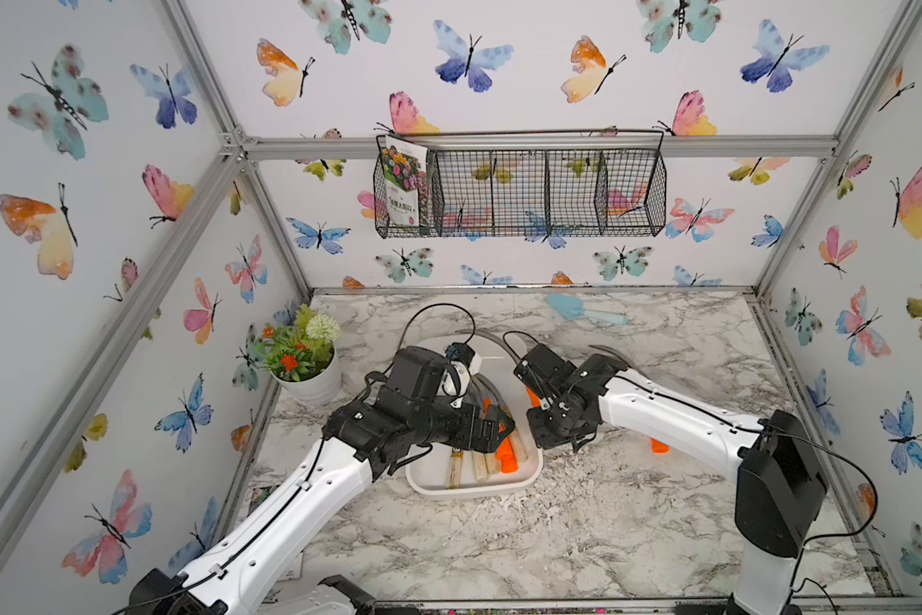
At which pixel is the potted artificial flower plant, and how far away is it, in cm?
(302, 359), 91.6 cm
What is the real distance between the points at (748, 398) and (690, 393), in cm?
12.5
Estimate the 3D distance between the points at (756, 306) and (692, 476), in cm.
54.1
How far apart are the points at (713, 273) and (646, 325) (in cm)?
25.2
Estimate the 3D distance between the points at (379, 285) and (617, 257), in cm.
62.3
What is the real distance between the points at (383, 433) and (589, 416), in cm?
25.8
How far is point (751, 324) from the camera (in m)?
1.168
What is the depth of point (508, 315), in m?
1.185
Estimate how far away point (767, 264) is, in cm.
119.8
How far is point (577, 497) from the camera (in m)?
0.897
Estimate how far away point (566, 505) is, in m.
0.886
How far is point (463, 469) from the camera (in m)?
0.924
